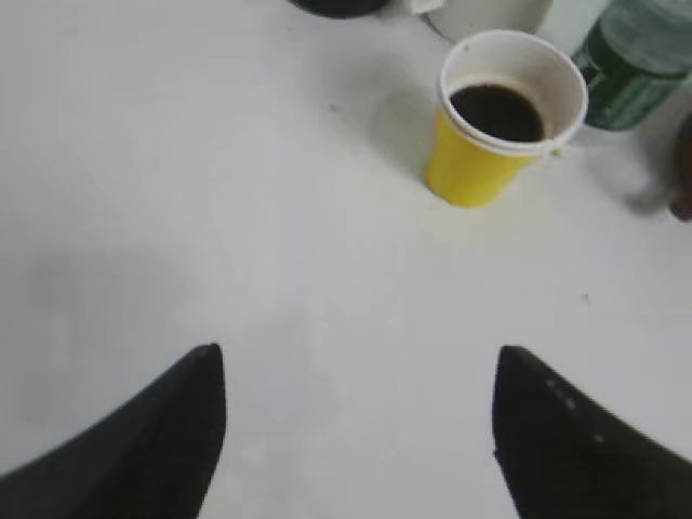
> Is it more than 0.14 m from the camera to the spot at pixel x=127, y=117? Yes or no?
Yes.
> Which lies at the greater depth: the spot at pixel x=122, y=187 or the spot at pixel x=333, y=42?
The spot at pixel x=333, y=42.
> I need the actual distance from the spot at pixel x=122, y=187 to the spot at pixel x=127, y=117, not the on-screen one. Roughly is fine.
Roughly 0.05 m.
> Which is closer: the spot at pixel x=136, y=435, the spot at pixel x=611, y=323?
The spot at pixel x=136, y=435.
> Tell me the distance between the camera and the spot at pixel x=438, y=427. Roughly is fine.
Roughly 0.26 m.
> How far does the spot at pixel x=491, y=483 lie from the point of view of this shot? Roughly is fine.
Roughly 0.26 m.
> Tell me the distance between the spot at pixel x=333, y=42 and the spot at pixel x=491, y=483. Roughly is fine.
Roughly 0.28 m.
